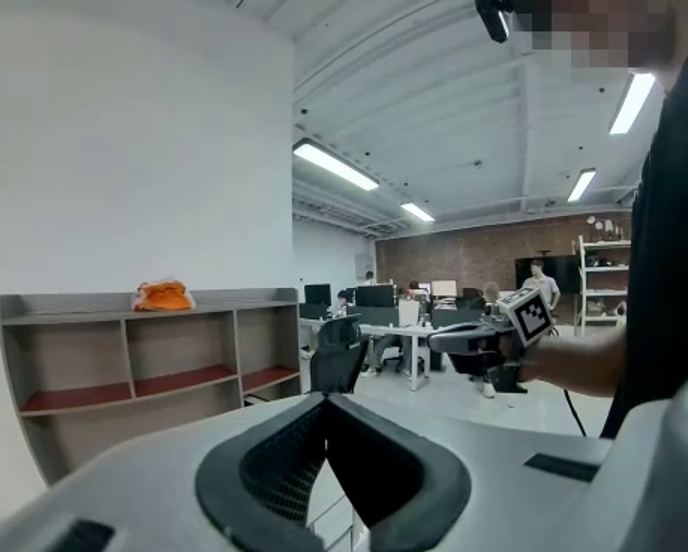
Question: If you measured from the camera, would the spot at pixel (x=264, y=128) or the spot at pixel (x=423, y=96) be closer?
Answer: spot at pixel (x=264, y=128)

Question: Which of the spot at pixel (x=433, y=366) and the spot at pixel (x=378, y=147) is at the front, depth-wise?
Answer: spot at pixel (x=378, y=147)

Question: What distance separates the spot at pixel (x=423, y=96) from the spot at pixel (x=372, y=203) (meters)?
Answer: 2.48

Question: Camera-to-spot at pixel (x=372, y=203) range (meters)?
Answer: 4.14

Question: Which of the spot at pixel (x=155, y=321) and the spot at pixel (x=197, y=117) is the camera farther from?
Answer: spot at pixel (x=197, y=117)

